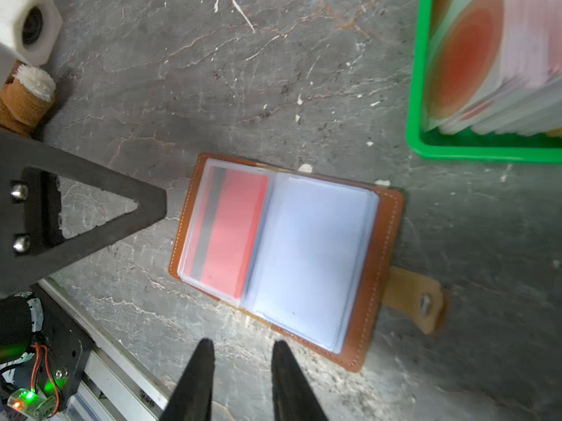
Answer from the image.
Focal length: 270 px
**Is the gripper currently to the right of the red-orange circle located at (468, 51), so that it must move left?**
No

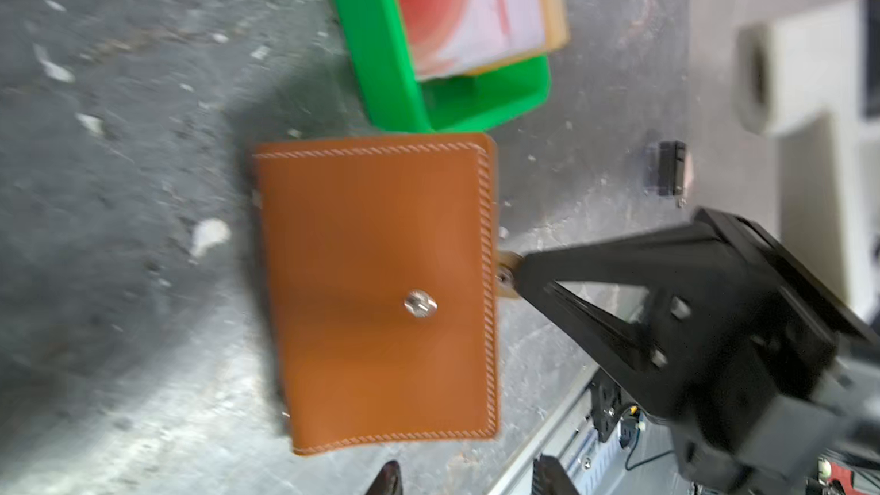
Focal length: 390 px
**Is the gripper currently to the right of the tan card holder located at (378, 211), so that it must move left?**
Yes

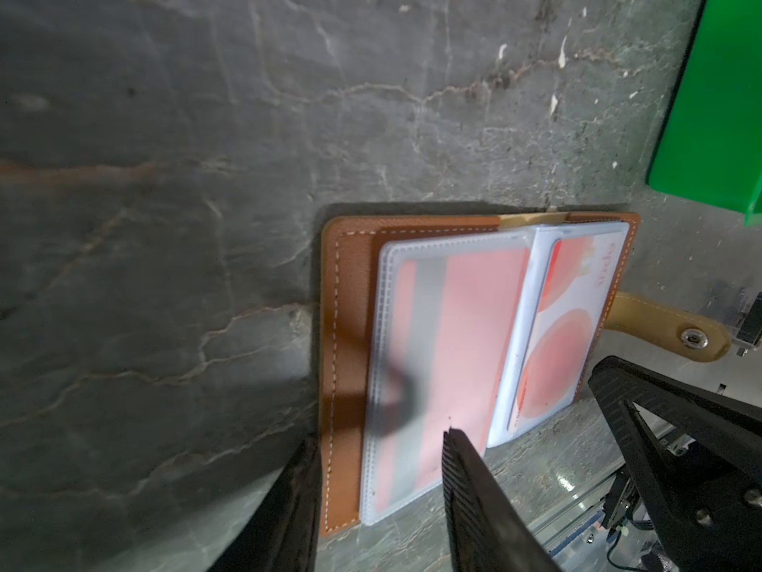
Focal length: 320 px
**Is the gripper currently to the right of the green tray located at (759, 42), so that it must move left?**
No

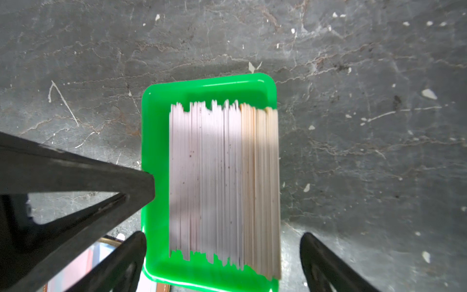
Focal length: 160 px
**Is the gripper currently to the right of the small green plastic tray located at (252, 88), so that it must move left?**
No

